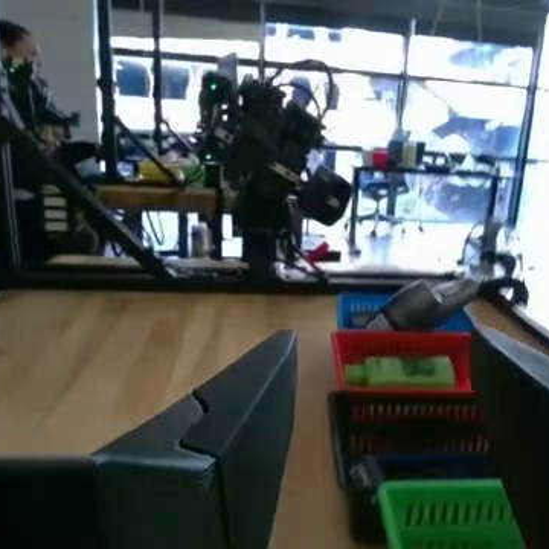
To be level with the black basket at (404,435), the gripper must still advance 0.233 m.
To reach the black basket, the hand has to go right.
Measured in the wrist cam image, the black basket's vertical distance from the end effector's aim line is 0.205 m down.
